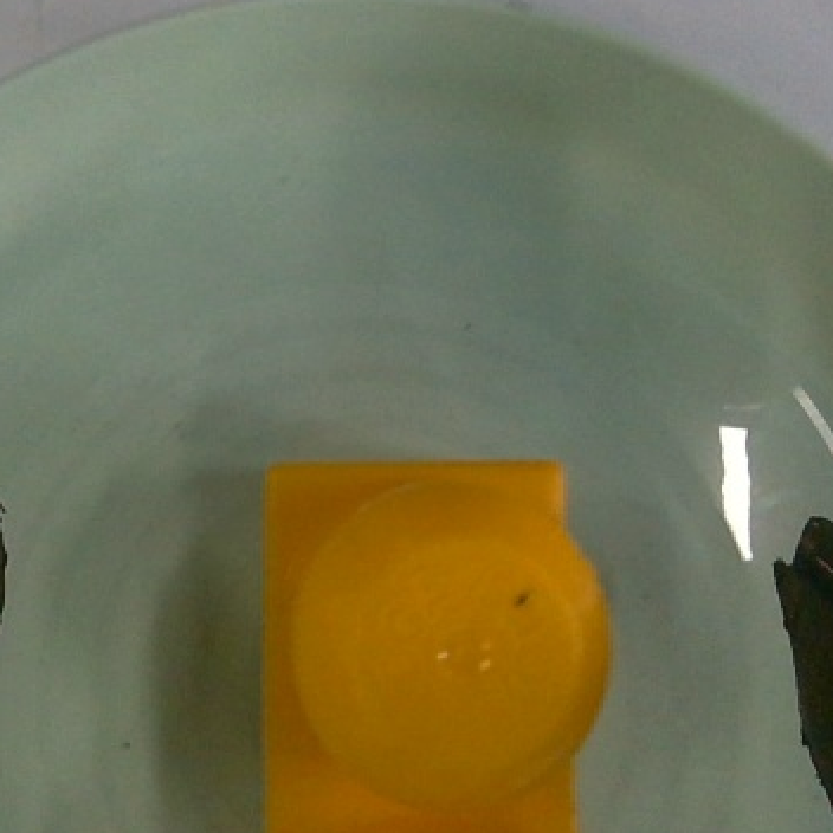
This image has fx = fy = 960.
Would a gripper entering from the left border of the photo reach the green plate located at (237, 169) sooner than one entering from the right border?
=> yes
If only the right half of the picture were kept, would the green plate located at (237, 169) be cropped out?
=> yes
